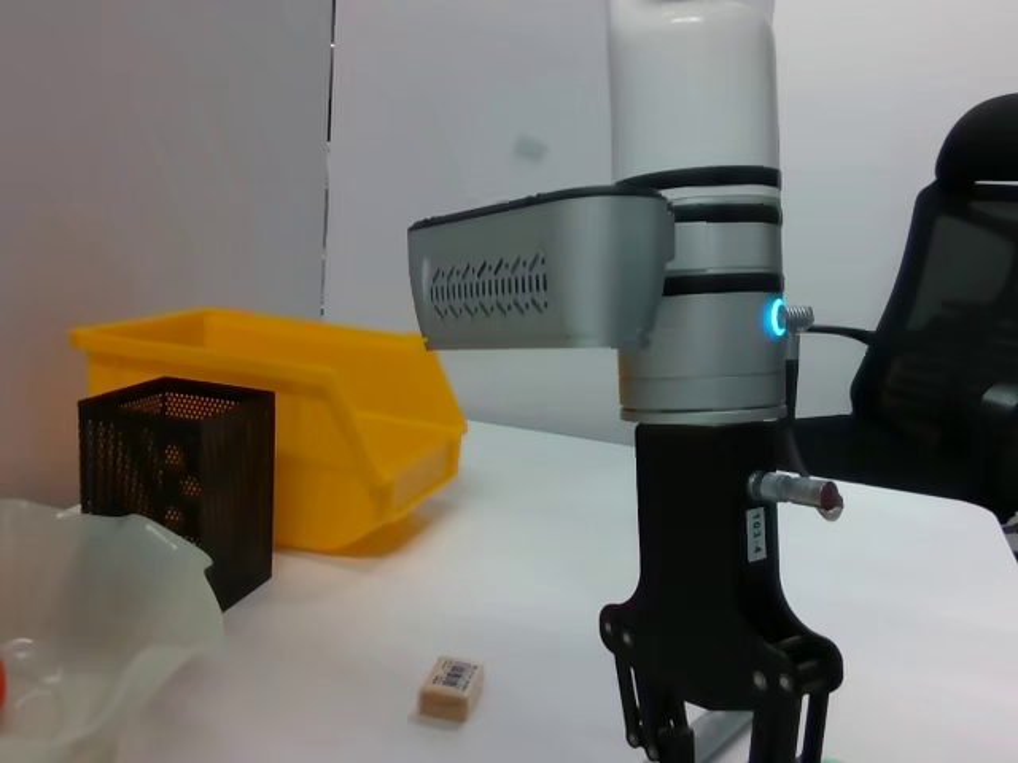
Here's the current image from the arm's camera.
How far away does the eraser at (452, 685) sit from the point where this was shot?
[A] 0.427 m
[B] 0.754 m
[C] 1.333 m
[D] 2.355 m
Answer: [A] 0.427 m
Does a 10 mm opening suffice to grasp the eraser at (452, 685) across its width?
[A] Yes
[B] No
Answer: [B] No
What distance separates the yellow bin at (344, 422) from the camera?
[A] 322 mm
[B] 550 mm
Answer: [B] 550 mm
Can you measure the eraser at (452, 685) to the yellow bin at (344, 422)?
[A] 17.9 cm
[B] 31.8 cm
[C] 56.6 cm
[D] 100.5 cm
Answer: [A] 17.9 cm
